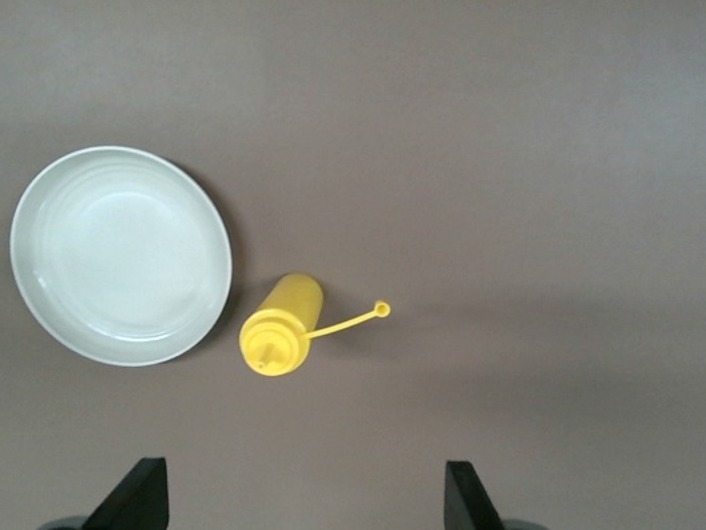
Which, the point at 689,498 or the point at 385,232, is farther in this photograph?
the point at 689,498

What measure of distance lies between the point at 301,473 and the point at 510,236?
313mm

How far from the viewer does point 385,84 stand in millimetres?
451

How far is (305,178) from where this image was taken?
1.528 feet

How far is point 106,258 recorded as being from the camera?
18.75 inches

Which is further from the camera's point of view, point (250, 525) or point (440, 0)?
point (250, 525)

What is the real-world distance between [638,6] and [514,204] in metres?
0.187

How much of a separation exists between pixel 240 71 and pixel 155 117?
0.085m

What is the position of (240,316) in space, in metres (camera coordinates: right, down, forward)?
(-0.108, 0.049, 0.490)

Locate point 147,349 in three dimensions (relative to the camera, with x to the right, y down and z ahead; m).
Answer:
(-0.193, 0.080, 0.478)

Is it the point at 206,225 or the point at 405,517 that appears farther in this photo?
the point at 405,517

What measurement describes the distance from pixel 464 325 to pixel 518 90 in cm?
21.3

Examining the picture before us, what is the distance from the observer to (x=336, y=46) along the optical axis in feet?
1.462

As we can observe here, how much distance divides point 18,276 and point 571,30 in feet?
1.730

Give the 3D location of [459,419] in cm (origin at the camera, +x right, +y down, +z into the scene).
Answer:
(10.5, 15.3, 50.7)

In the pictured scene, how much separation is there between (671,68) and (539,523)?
0.451 metres

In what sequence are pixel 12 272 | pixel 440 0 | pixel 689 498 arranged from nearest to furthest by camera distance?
pixel 440 0 < pixel 12 272 < pixel 689 498

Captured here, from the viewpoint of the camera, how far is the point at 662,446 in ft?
1.680

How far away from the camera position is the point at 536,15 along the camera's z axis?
0.440 meters

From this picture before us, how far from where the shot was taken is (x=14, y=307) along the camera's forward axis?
491 mm

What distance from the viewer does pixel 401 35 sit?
44.4 centimetres

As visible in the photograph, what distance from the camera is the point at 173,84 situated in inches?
17.80

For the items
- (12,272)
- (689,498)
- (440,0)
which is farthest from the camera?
(689,498)
